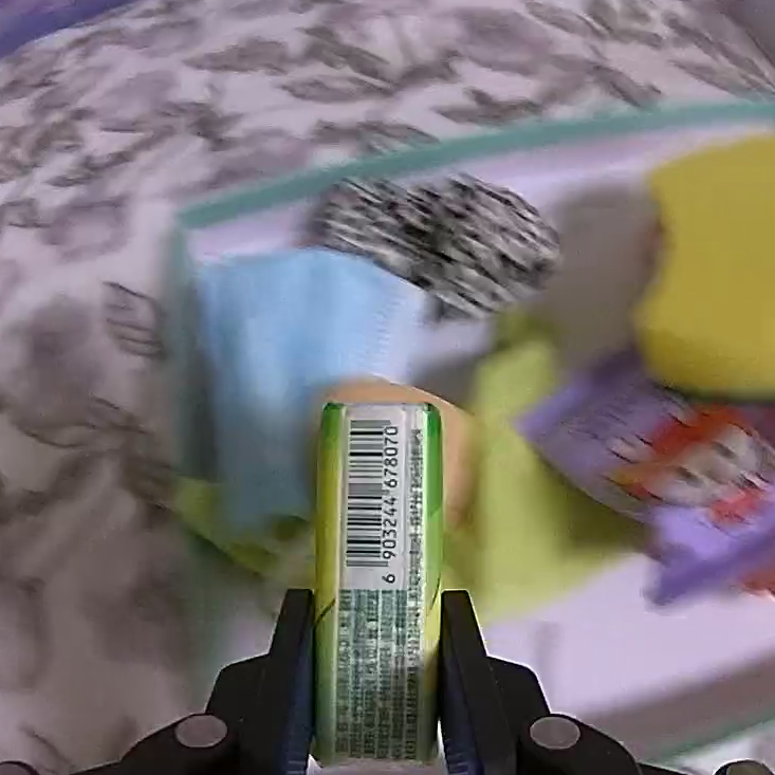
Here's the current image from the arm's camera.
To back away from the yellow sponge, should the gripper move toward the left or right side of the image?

left

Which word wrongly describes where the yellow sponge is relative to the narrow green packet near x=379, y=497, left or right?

left

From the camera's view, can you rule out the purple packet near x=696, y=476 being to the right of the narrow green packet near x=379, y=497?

no

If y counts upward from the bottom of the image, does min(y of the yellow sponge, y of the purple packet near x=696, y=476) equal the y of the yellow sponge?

no

